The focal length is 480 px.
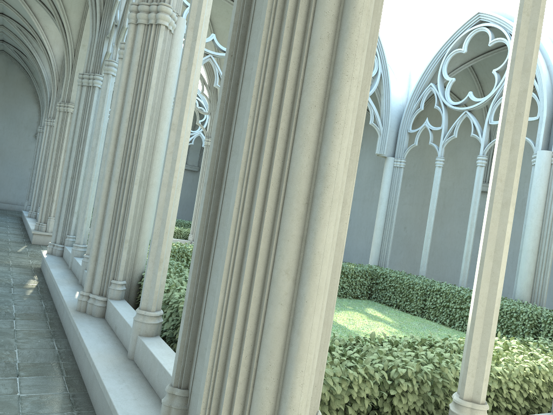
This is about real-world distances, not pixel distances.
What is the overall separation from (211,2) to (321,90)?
2.70 m

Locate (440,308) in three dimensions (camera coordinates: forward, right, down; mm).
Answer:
(10751, 3679, 2261)

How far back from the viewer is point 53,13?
13524 millimetres

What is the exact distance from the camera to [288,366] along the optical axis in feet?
7.30

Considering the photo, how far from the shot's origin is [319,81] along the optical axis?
226cm

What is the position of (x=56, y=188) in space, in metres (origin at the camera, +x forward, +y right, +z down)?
(13.56, -6.21, -0.54)

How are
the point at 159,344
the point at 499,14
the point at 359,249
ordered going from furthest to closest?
the point at 359,249, the point at 499,14, the point at 159,344

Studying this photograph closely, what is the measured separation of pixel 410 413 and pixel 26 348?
402 centimetres

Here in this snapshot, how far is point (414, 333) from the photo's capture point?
29.4 feet

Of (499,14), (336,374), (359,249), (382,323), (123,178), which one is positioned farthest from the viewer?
(359,249)

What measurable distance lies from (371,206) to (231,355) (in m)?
19.2

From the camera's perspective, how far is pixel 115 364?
4095mm

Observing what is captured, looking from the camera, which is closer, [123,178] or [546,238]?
[123,178]

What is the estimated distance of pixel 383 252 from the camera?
1380 cm

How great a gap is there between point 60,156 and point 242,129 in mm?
12560

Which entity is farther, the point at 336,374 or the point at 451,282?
the point at 451,282

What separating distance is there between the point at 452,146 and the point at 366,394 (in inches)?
613

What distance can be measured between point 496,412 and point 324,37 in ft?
11.7

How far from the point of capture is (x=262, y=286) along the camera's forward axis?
2.29 m

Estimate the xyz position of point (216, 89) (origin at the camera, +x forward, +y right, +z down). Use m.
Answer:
(15.95, -2.01, -3.91)

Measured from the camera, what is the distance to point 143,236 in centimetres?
584

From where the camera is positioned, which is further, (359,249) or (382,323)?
(359,249)

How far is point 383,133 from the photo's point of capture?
44.7ft
